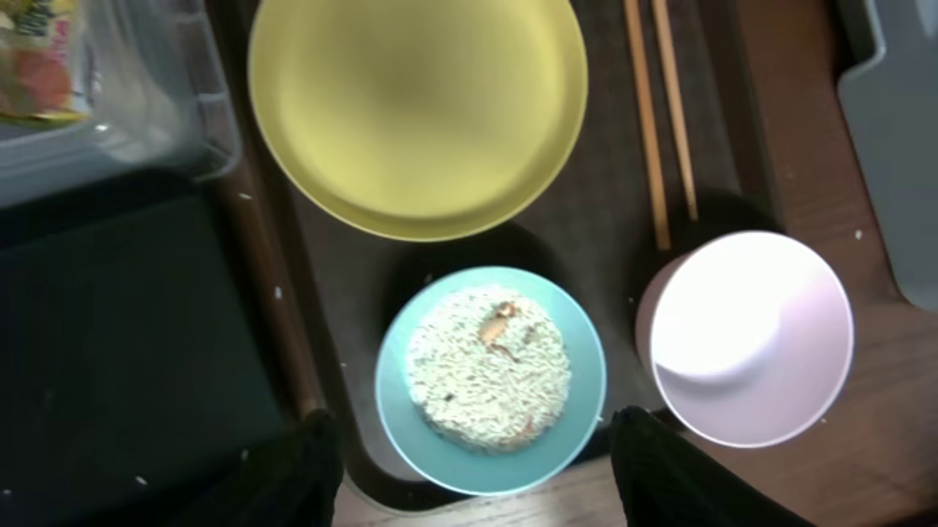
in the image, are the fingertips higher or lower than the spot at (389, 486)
Higher.
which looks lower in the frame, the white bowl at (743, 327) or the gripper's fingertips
The gripper's fingertips.
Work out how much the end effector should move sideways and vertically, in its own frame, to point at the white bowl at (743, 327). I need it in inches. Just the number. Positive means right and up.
6.8, -3.8
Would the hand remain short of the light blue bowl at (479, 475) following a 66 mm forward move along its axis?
Yes.
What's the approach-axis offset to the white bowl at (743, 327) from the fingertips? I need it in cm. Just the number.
18.2
